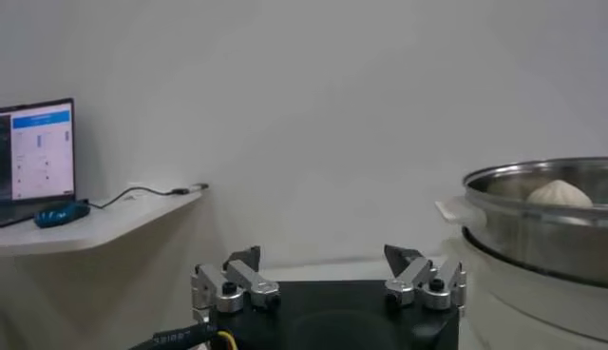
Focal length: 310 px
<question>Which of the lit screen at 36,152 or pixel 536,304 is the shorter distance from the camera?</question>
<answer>pixel 536,304</answer>
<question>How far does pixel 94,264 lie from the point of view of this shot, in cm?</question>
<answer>82.4</answer>
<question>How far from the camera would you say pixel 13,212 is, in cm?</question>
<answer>68.0</answer>
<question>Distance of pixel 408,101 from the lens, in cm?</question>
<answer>66.5</answer>
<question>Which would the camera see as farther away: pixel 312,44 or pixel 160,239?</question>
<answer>pixel 160,239</answer>
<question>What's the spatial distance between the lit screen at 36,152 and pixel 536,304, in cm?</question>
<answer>99.8</answer>
